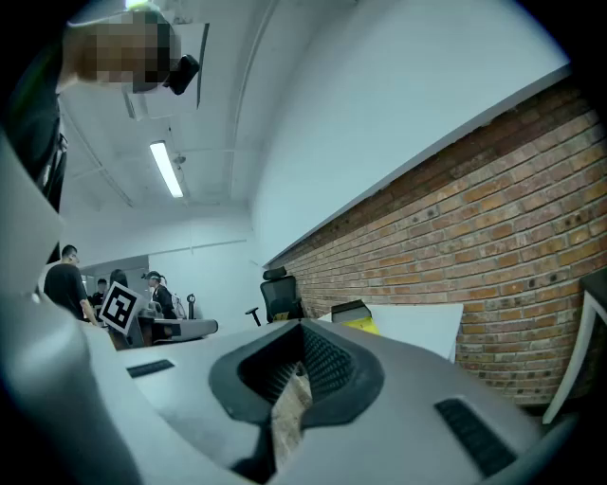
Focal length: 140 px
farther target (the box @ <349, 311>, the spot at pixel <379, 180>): the box @ <349, 311>
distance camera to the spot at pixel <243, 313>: 2.73 metres
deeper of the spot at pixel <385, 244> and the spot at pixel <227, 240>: the spot at pixel <227, 240>
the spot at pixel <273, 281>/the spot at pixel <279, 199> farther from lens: the spot at pixel <273, 281>
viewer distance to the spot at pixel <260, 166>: 2.18 metres
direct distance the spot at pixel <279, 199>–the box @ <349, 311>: 1.44 metres
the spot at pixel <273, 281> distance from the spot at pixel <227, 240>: 1.76 metres
